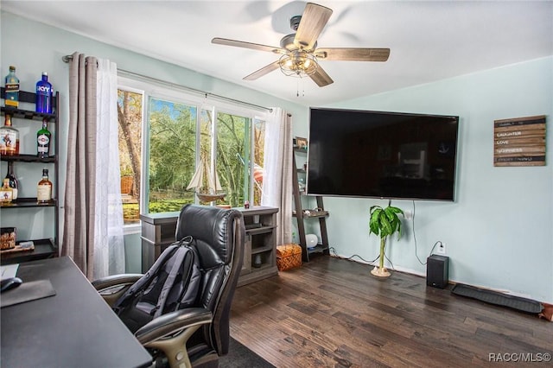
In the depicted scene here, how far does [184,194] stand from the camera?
3262 mm

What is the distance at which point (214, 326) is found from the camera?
1.28 metres

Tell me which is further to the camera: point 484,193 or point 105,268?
point 484,193

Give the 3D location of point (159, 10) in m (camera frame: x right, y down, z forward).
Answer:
(-0.87, -1.28, 2.06)

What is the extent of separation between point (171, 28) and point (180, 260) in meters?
1.91

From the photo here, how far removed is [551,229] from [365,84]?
245 centimetres

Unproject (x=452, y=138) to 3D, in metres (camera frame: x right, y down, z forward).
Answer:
(1.96, -0.51, 3.09)

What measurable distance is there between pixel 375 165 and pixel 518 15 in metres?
1.71

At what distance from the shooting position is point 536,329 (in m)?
2.31

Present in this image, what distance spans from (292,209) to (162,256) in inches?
115

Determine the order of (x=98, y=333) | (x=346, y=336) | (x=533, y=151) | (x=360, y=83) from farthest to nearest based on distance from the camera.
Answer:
(x=360, y=83)
(x=533, y=151)
(x=346, y=336)
(x=98, y=333)

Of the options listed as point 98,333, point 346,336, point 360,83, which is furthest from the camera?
point 360,83

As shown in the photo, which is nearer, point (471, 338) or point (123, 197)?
point (471, 338)

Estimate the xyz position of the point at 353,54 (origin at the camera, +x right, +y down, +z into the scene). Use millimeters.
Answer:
(569, -951, 2045)

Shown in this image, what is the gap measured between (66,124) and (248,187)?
85.2 inches

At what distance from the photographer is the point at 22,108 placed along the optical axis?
2.16 m

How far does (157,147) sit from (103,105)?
68 cm

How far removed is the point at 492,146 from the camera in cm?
302

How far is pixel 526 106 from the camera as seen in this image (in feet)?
9.26

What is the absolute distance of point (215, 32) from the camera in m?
2.35

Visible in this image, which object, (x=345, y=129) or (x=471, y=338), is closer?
(x=471, y=338)

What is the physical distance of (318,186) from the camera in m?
3.37

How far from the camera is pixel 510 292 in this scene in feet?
9.52
